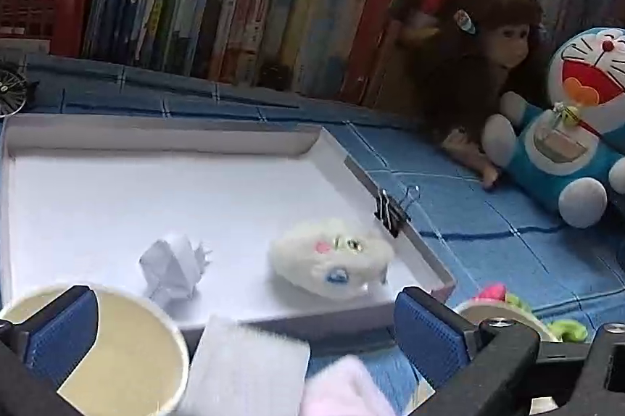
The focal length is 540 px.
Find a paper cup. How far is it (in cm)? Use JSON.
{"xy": [123, 362], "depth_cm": 20.3}
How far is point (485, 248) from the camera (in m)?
0.473
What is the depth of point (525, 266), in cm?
46.4
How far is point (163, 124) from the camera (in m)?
0.464
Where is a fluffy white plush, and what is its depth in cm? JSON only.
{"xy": [330, 261], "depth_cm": 34.4}
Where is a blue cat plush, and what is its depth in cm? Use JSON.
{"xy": [594, 127], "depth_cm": 52.0}
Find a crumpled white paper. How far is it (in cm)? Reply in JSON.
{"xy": [174, 264], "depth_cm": 31.6}
